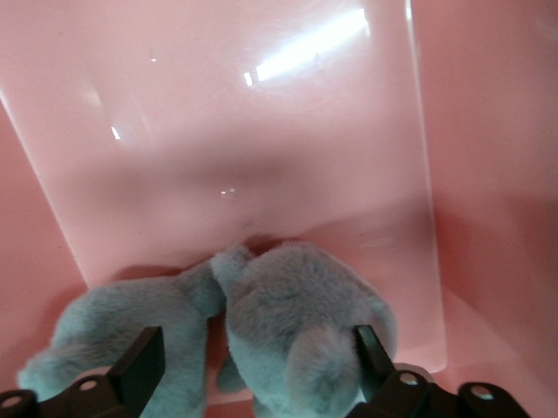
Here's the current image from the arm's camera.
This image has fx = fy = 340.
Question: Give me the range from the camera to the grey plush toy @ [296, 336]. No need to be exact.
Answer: Around 14 centimeters.

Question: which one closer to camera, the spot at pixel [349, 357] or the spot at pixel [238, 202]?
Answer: The spot at pixel [349, 357].

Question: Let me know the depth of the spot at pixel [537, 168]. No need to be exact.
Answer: Around 11 centimeters.

